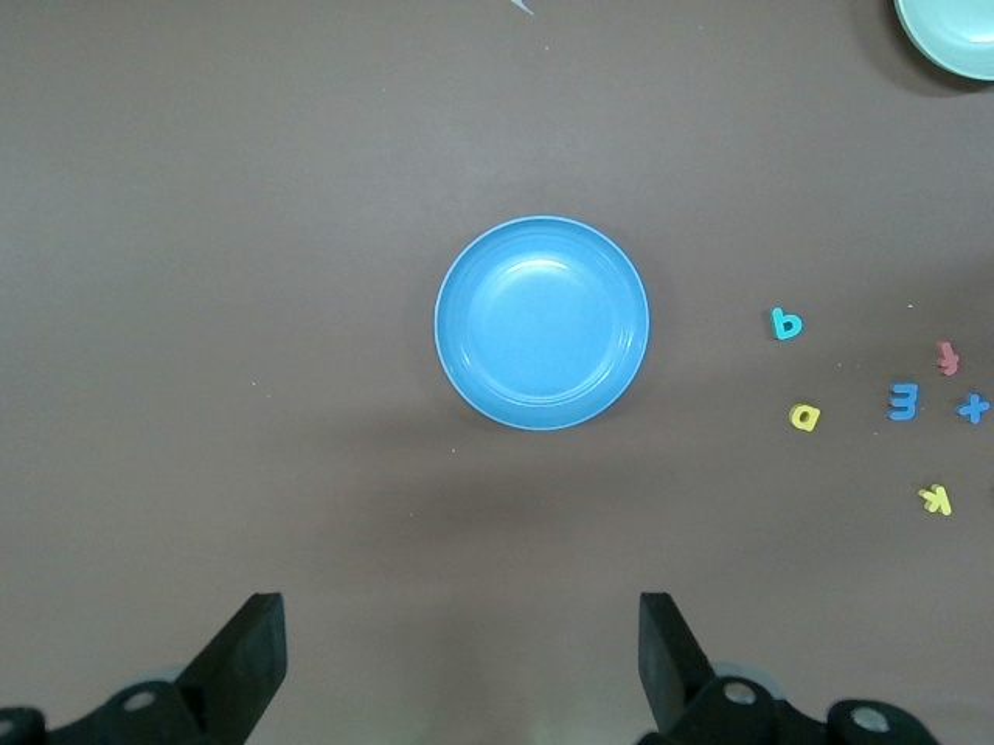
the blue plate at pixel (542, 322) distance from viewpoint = 0.568 meters
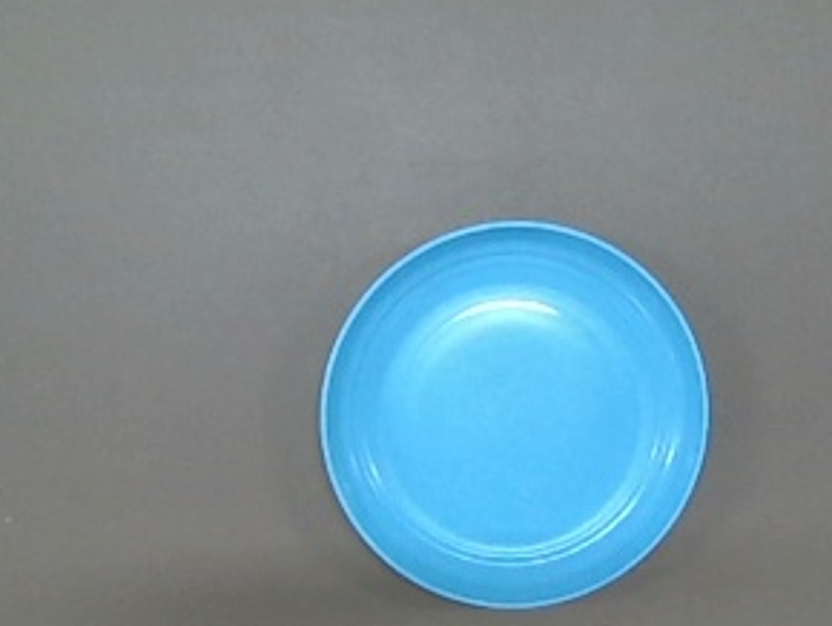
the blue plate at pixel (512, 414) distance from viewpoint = 0.582 meters
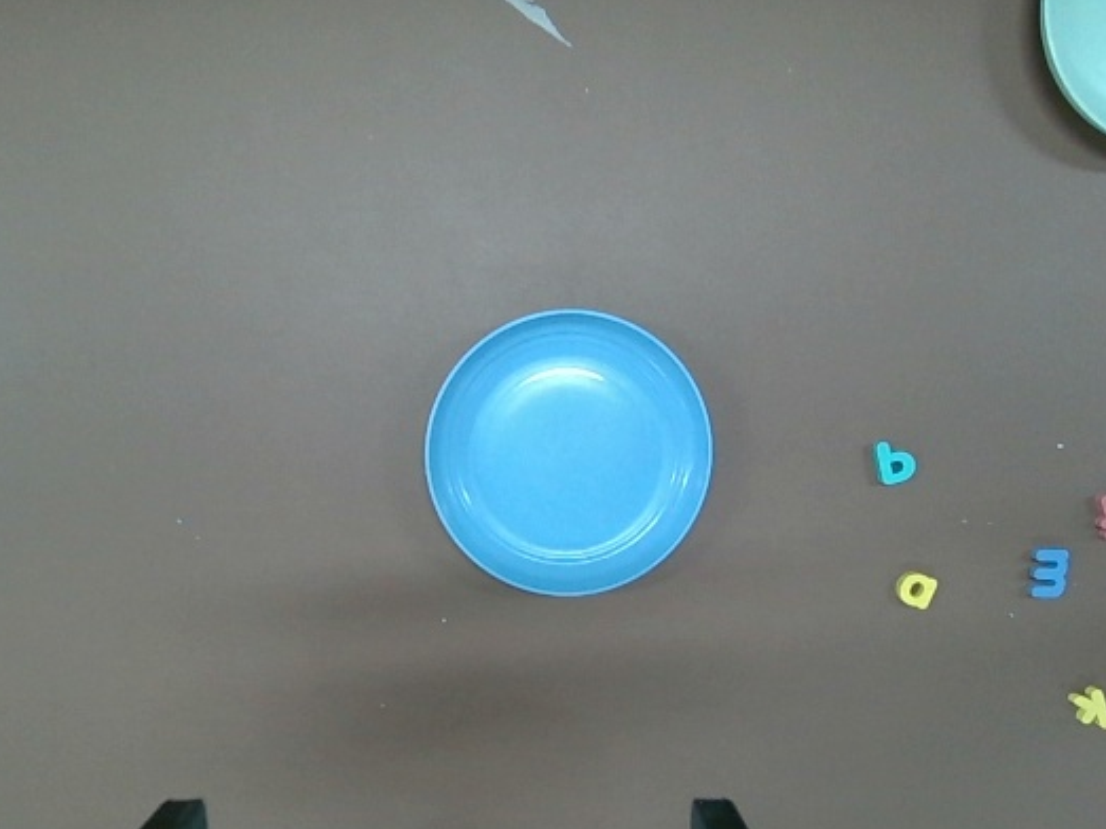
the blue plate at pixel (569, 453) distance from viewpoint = 0.579 meters
